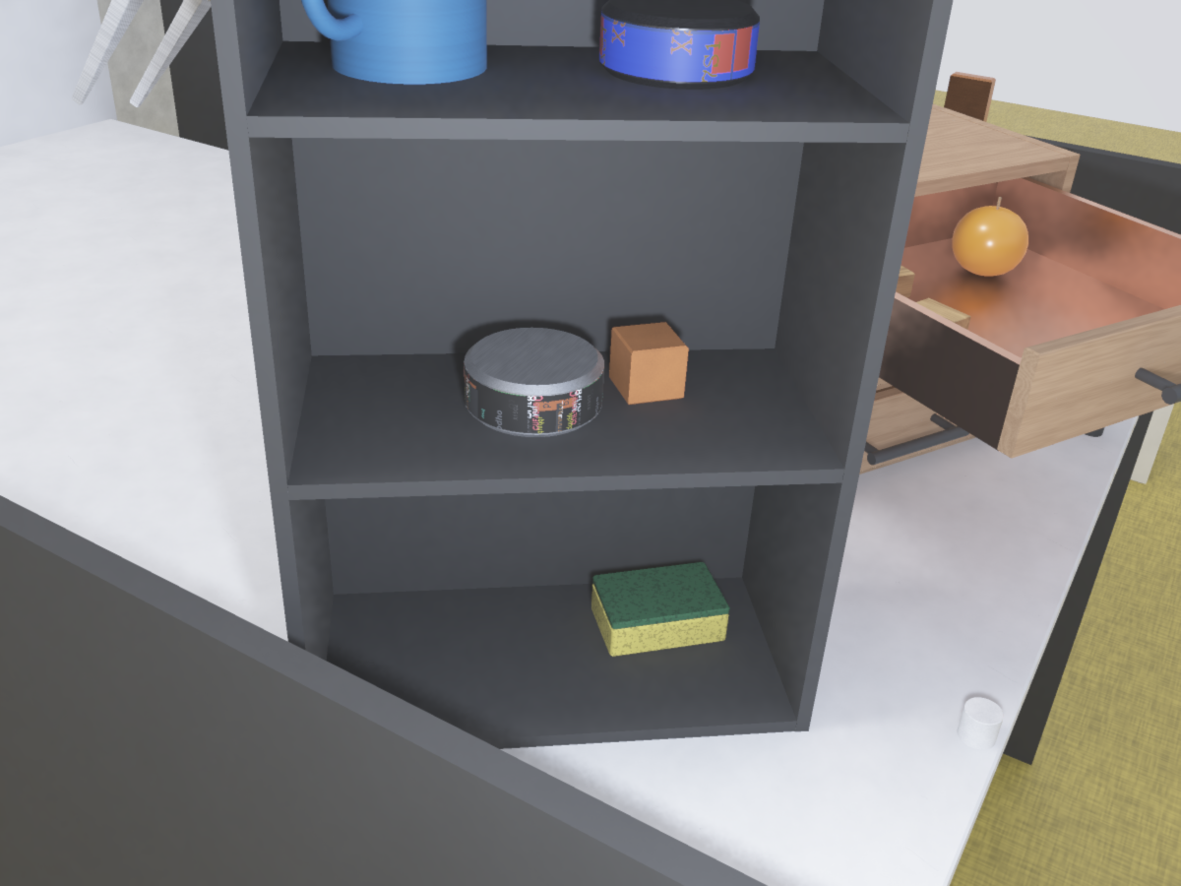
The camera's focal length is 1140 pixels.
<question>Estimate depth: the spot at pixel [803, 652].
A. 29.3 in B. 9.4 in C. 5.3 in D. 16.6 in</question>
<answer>A.</answer>
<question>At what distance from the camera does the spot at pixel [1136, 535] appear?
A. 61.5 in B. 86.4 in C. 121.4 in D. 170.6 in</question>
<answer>B.</answer>
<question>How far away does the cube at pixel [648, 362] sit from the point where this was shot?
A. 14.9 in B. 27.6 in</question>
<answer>B.</answer>
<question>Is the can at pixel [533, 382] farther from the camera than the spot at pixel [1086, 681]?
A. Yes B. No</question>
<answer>B.</answer>
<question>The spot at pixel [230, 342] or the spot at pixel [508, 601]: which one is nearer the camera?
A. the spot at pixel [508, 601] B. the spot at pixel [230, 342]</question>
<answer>A.</answer>
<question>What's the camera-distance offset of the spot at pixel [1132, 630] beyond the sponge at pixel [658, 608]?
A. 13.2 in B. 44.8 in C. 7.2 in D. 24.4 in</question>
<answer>B.</answer>
